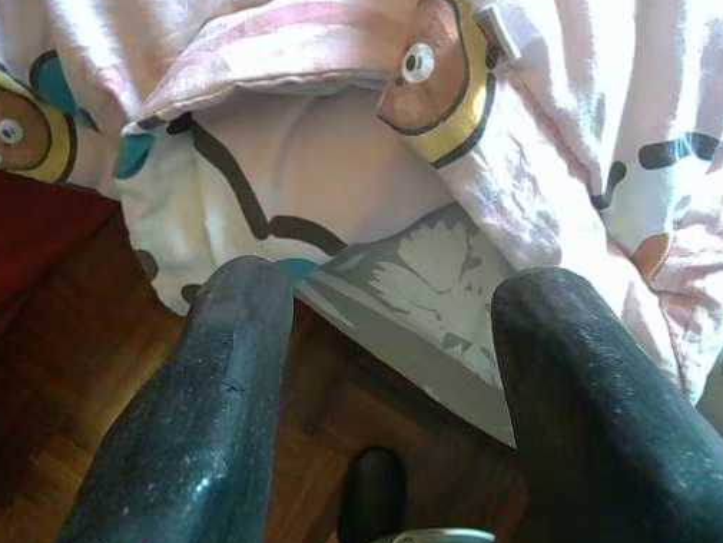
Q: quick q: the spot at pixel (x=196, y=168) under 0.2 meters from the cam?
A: No.
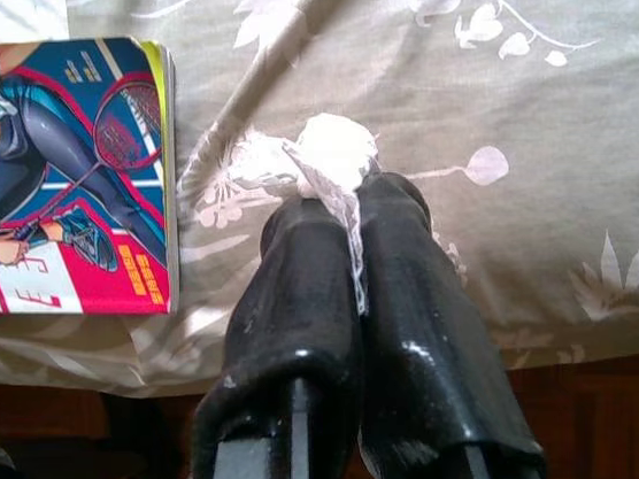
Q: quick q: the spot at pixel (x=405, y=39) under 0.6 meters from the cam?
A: Yes.
